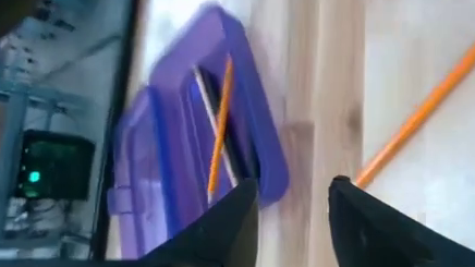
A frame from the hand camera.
Question: Does the purple supply box seen at <165, 141> have to move left or right to be centred horizontally in the picture?
Answer: Right.

Question: Looking through the camera, how would the purple supply box seen at <165, 141> have to move, left/right, up/down and forward/back, to end up at the thin orange pencil seen at <224, 102>?
Answer: 73 mm right, 39 mm up, 44 mm back.

